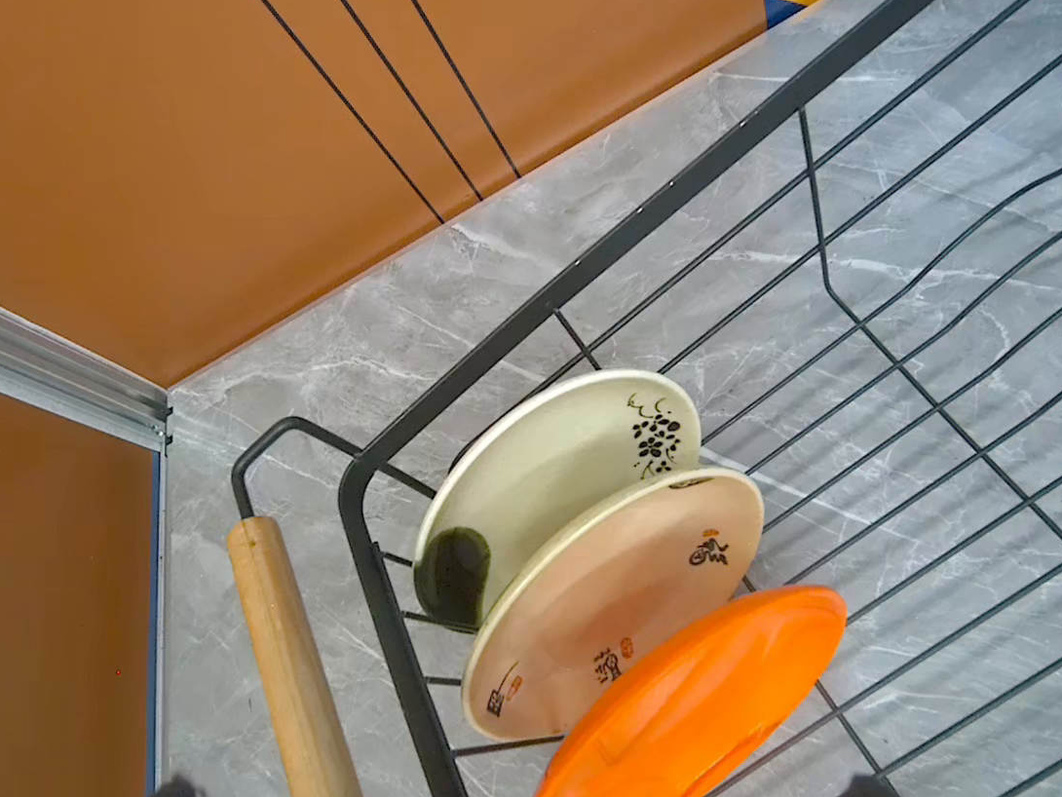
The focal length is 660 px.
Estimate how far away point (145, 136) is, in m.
0.43
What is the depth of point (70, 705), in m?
0.49
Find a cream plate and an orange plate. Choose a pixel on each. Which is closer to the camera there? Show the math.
Cream plate: at (651, 558), depth ≈ 30.0 cm
Orange plate: at (702, 701), depth ≈ 24.2 cm
Depths: 24.2 < 30.0
Closer to the camera: orange plate
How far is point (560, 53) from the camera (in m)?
0.45
